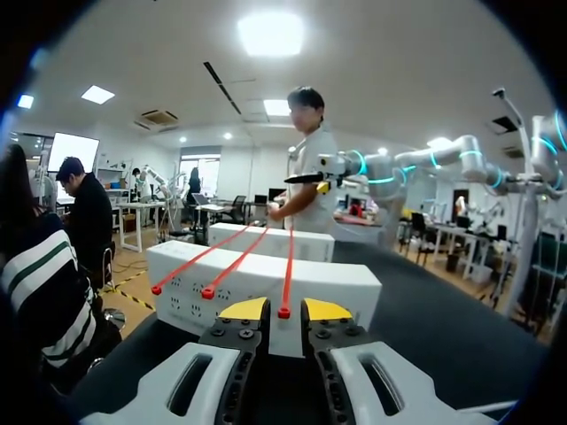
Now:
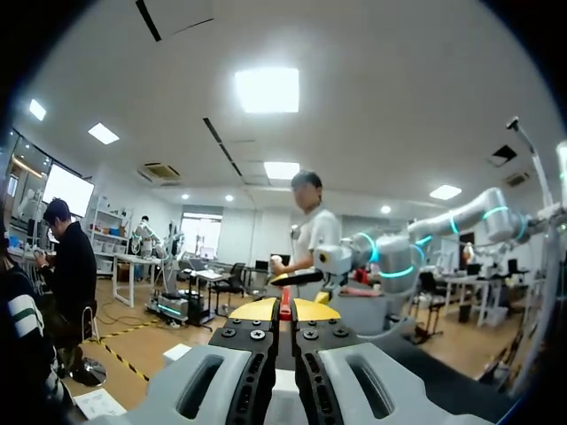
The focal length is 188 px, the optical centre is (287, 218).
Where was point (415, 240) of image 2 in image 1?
[401, 166]
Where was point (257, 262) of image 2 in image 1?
[256, 196]
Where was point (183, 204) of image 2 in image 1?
[181, 148]
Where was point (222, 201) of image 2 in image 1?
[221, 140]
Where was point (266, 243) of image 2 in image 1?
[264, 179]
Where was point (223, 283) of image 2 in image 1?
[225, 216]
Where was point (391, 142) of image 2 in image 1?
[389, 88]
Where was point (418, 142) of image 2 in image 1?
[417, 92]
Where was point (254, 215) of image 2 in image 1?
[253, 152]
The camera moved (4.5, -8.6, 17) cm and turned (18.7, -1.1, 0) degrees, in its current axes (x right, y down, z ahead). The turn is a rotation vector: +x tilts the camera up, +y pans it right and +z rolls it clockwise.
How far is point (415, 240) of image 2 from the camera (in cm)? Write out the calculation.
Match in image 1: (401, 166)
Lens distortion: too large to triangulate
Depth by eye ≈ 68.0 cm
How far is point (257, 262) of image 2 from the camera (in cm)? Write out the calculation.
Match in image 1: (256, 196)
Lens distortion: small
With the camera's turn undone = (256, 196) rotated by (-18.7, 1.1, 0) degrees = (259, 258)
Shift in y = 258 - 262 = -4 px, too small to triangulate
Depth by eye ≈ 454.5 cm
